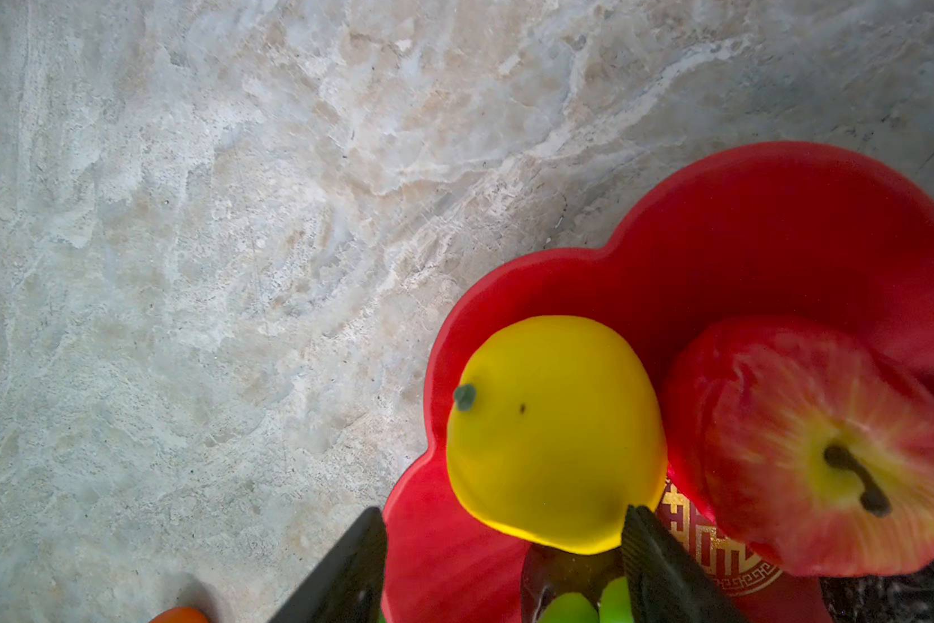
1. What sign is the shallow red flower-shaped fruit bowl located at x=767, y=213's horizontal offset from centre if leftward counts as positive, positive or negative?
negative
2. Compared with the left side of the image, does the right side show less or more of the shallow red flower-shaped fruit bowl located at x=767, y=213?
more
